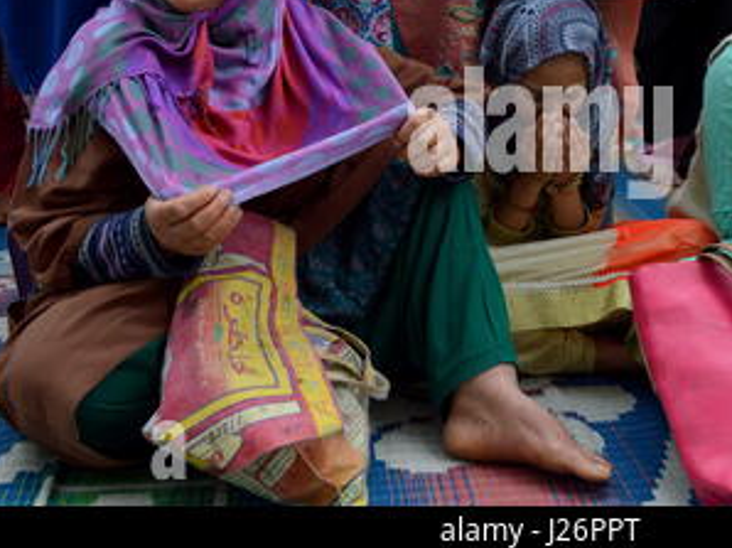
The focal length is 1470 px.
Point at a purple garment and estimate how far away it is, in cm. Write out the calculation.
Location: (217, 74)
Endpoints: (40, 94), (384, 65)
Span in the image = sqrt((384 - 40)**2 + (94 - 65)**2) = 345 px
Physical span ~ 44.9 cm
Distance = focal length * physical span / span in the image = 1470 * 44.9 / 345 = 191.3 cm
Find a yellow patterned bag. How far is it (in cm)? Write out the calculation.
Location: (266, 379)
Endpoints: (214, 254), (315, 504)
Span in the image = sqrt((315 - 214)**2 + (504 - 254)**2) = 270 px
Physical span ~ 32.6 cm
Distance = focal length * physical span / span in the image = 1470 * 32.6 / 270 = 177.5 cm
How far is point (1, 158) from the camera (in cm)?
283.7
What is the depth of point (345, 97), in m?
1.982
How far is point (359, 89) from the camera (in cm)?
198.9
